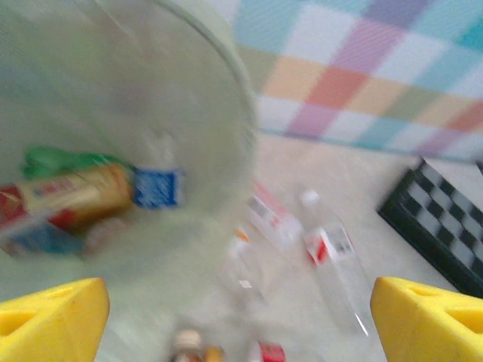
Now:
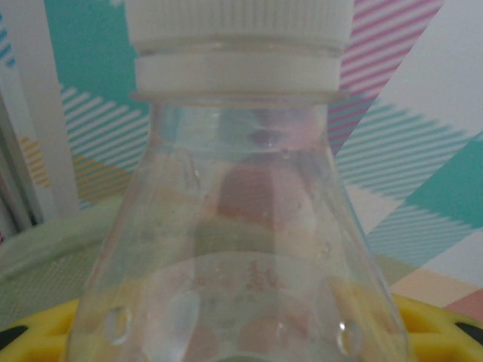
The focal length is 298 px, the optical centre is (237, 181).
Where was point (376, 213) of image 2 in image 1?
[229, 0]
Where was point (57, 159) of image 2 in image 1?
out of view
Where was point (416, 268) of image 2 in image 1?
[278, 55]
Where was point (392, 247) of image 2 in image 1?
[253, 37]
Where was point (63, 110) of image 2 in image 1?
out of view
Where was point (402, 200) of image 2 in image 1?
out of view
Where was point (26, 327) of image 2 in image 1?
on the gripper
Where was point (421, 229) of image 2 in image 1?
[267, 11]
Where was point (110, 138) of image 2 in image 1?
out of view
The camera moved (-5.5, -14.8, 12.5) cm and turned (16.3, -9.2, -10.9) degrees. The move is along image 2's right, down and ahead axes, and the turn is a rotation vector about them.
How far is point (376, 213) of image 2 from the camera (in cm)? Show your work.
Same point in image 1: (229, 0)
Lens distortion: small
Corrected for the turn = (229, 0) rotated by (-16.3, 9.2, 10.9) degrees = (299, 105)
Shift in y = 105 − 213 = -108 px
Pixels from centre = 105 − 181 = -76 px
Depth = (focal length × move down − pixels from centre × move ahead) / shift = (298 × (-14.8) − (-76) × 12.5) / (-108) = (-4410.4 − (-950)) / (-108) = -3460.4 / (-108) = 32.0 cm
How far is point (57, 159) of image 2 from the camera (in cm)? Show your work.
Same point in image 1: out of view, so can't triangulate
Depth ≈ 34.4 cm
